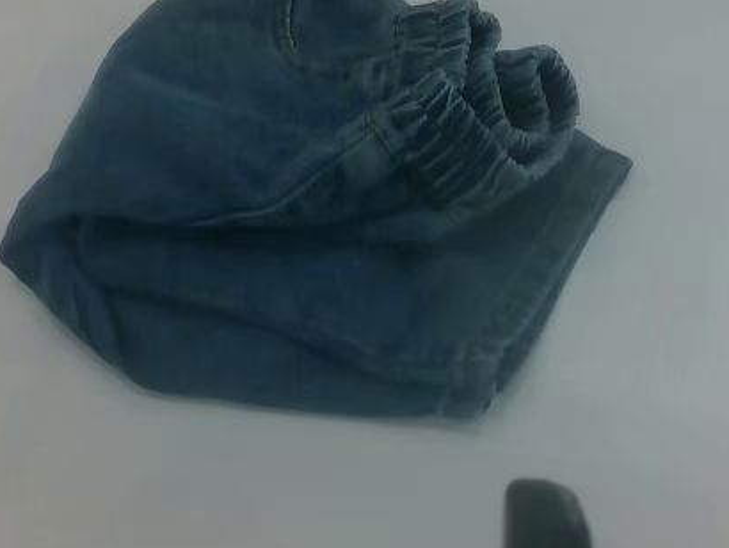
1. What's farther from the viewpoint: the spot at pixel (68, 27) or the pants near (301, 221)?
The spot at pixel (68, 27).
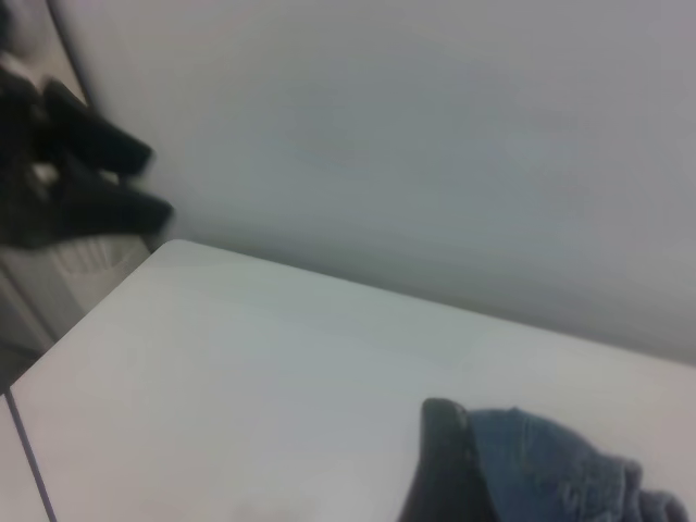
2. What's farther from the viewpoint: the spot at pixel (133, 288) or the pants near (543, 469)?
The spot at pixel (133, 288).
